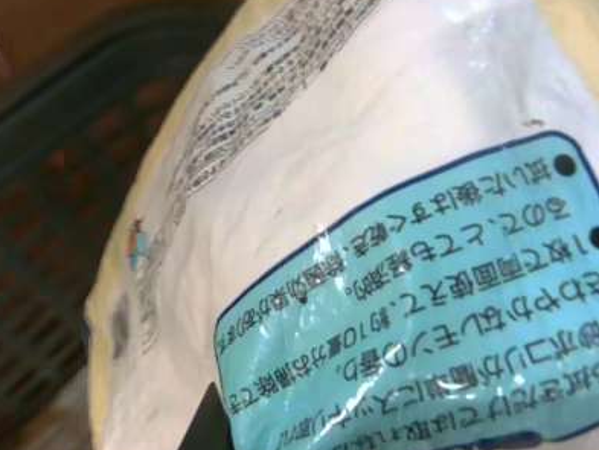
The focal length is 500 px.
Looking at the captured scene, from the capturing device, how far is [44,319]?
1.066 ft

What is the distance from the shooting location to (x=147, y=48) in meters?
0.277

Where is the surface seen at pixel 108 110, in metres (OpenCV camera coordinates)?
(-0.111, -0.067, 0.281)

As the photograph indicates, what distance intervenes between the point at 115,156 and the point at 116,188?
0.079 ft

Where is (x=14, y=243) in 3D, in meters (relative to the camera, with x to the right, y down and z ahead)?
(-0.166, 0.011, 0.276)

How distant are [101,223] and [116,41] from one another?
0.119 meters

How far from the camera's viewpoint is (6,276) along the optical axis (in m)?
0.283

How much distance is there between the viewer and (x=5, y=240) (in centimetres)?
27.0

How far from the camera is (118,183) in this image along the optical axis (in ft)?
1.034

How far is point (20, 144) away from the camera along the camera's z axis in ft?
0.819

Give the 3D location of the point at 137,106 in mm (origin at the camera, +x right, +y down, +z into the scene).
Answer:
(-99, -72, 295)

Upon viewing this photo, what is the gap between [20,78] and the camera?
0.803 ft

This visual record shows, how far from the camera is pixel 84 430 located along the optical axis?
1.122ft

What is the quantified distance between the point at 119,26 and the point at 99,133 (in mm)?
61

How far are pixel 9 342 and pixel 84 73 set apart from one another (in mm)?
183

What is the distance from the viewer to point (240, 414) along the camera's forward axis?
79mm
